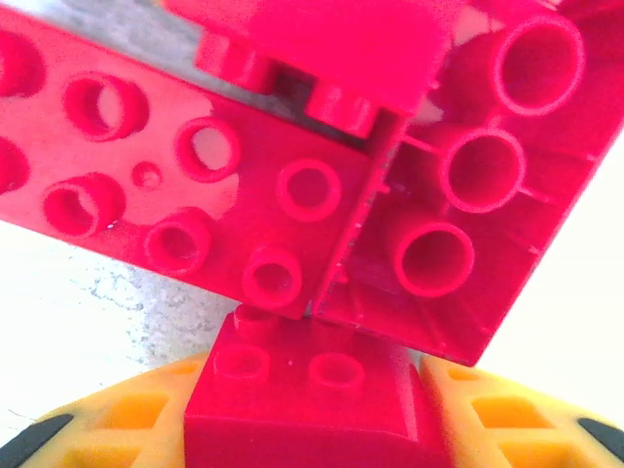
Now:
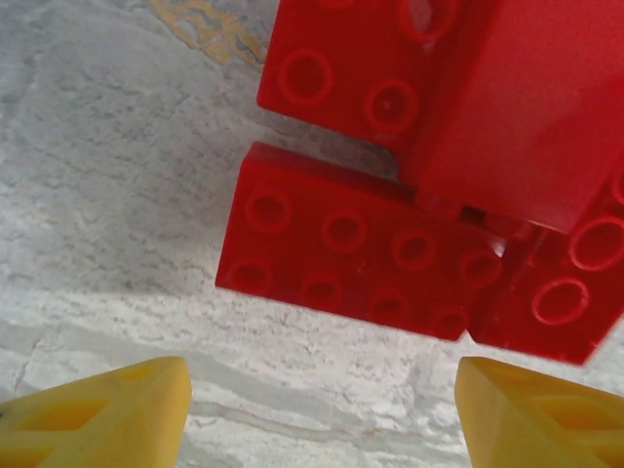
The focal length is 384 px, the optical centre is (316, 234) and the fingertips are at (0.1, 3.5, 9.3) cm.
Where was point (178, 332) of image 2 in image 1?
out of view
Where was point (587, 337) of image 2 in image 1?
[478, 322]
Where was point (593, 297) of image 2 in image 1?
[479, 257]
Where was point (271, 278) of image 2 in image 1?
out of view
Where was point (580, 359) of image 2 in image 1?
[469, 357]
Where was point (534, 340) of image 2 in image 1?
[405, 319]
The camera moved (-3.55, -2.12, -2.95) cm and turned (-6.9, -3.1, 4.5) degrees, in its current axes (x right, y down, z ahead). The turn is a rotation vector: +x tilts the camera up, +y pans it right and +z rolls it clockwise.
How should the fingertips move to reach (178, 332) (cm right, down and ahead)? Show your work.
Match in image 1: out of view, so can't triangulate
Depth by eye ≈ 11.9 cm
Right of the camera = (x - centre x) * depth / focal length = (178 - 316) * 11.9 / 384 = -4.3 cm
Down from the camera = (y - centre y) * depth / focal length = (332 - 234) * 11.9 / 384 = 3.0 cm
Offset = (right, down, depth) - fingertips = (-4.3, 3.0, 11.9) - (0.1, 3.5, 9.3) = (-4.4, -0.5, 2.6) cm
Between the fingers? no
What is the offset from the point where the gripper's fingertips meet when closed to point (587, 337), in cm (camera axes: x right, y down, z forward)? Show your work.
Match in image 1: (478, 322)
Lens distortion: small
Without the rotation = (478, 322) rotated by (6.9, 3.1, -4.5) degrees = (505, 262)
Shift in x = 505 - 587 = -82 px
Pixels from centre = 505 - 316 = 189 px
Depth = (focal length * move right - pixels from centre * move ahead) / shift = (384 * (-3.55) - 189 * (-2.95)) / (-82) = (-1363.2 - (-557.55)) / (-82) = -805.65 / (-82) = 9.8 cm
Right of the camera = (x - centre x) * depth / focal length = (587 - 316) * 9.8 / 384 = 6.9 cm
Down from the camera = (y - centre y) * depth / focal length = (337 - 234) * 9.8 / 384 = 2.6 cm
Offset = (right, down, depth) - fingertips = (6.9, 2.6, 9.8) - (0.1, 3.5, 9.3) = (6.8, -0.9, 0.5) cm
Between the fingers? no
